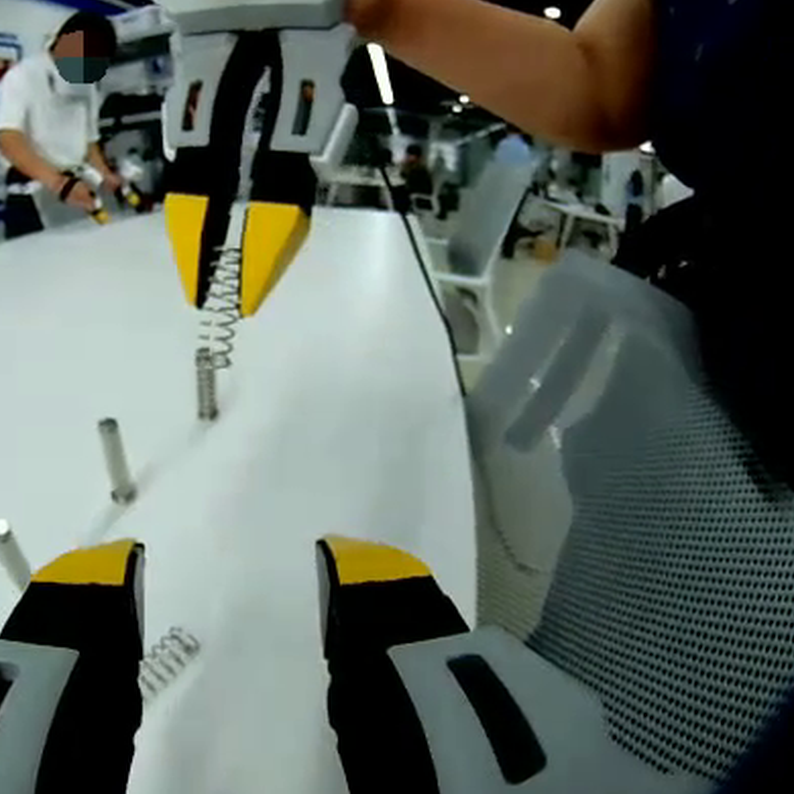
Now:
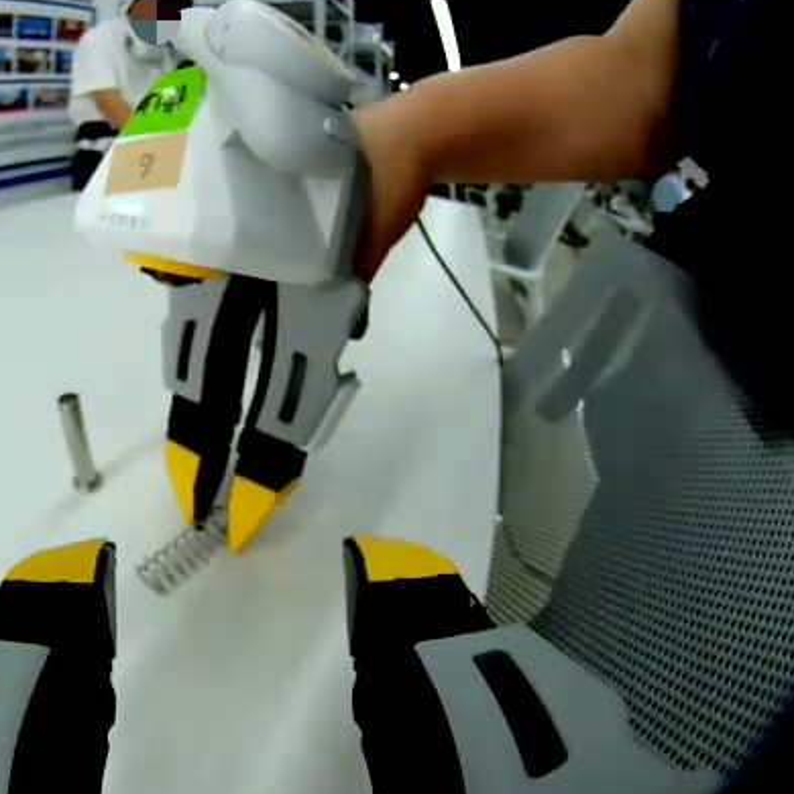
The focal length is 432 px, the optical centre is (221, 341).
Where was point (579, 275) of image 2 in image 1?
[541, 300]
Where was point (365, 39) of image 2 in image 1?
hidden
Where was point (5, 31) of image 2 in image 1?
out of view
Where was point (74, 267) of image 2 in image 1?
[6, 330]
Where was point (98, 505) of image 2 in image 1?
hidden
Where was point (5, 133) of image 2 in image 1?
out of view
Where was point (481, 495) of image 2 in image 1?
[459, 552]
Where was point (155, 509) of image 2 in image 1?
hidden
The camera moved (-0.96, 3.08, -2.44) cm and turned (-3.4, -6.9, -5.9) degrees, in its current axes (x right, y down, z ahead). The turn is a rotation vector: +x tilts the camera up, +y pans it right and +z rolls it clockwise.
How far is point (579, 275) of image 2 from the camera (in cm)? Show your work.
Match in image 1: (541, 300)
Lens distortion: too large to triangulate
Depth by eye ≈ 27.1 cm
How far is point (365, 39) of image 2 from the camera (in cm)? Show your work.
Match in image 1: hidden, so can't triangulate
Depth by eye ≈ 265.1 cm
